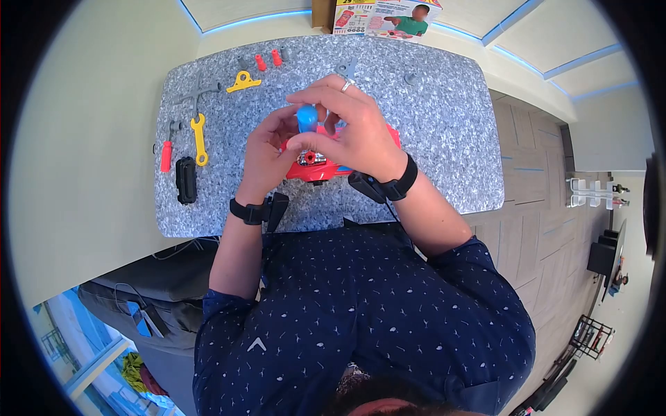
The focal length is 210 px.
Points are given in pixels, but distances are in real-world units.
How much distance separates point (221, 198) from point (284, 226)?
0.536 feet

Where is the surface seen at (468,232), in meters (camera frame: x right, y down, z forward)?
(0.241, 0.047, 0.330)

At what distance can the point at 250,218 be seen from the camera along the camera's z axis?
0.32m

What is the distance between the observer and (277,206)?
35.9cm

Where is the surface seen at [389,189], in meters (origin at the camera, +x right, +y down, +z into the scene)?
(0.071, -0.022, 0.277)

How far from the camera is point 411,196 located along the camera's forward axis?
283 mm

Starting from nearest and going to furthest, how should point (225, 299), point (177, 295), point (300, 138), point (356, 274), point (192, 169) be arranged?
point (300, 138) → point (356, 274) → point (225, 299) → point (192, 169) → point (177, 295)

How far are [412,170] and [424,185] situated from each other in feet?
0.10

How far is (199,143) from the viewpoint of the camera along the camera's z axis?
16.27 inches

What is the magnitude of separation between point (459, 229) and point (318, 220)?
0.28 metres

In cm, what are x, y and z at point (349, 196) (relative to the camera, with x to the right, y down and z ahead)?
(3.0, -2.1, 45.9)

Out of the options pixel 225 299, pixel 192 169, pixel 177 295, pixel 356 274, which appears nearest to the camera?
pixel 356 274

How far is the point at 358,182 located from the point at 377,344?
220 millimetres

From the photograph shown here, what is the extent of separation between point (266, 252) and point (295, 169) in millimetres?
253

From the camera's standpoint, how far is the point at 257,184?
0.31 m

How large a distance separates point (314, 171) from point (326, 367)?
0.32 meters

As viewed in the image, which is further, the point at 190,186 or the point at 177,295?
the point at 177,295

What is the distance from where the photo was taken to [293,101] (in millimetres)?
227

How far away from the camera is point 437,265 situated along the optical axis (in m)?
0.34

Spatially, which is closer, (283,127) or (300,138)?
(300,138)

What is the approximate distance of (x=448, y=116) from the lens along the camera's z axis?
46.5 centimetres

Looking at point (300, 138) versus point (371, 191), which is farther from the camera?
point (371, 191)

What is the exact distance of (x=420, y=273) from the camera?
0.868ft
